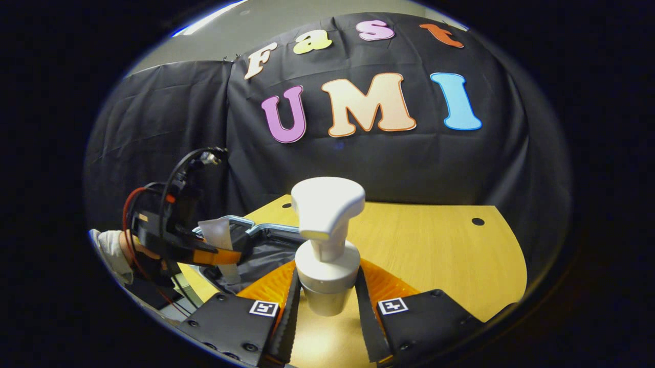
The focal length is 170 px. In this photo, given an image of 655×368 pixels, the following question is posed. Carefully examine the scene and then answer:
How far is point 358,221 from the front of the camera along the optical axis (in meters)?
0.602

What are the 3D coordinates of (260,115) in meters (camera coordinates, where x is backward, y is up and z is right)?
(-0.818, 0.491, -0.401)

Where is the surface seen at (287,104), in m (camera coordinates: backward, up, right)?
(-0.725, 0.500, -0.209)

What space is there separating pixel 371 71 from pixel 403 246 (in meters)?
0.788

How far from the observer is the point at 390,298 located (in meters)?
0.070

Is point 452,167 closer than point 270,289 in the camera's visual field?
No

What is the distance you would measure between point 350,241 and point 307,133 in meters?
0.582

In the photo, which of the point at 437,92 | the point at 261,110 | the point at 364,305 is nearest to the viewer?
the point at 364,305

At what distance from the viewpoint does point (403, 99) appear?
1.733 ft

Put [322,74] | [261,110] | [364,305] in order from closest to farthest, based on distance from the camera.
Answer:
1. [364,305]
2. [322,74]
3. [261,110]

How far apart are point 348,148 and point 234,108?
0.889 meters

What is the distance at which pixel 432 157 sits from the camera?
558mm

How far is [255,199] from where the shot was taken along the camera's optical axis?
1.048 metres

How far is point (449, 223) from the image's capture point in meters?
0.458

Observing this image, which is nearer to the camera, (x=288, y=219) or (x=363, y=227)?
(x=363, y=227)

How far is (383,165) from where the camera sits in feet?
2.175

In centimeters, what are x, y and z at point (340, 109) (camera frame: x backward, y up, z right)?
(-64.3, 40.0, 5.2)

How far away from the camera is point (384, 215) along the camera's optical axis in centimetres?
60.8

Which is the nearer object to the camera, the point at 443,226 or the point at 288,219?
the point at 443,226

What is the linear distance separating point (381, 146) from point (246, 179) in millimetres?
866

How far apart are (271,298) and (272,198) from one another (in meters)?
1.005

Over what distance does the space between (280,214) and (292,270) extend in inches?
26.07

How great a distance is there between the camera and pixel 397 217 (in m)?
0.578
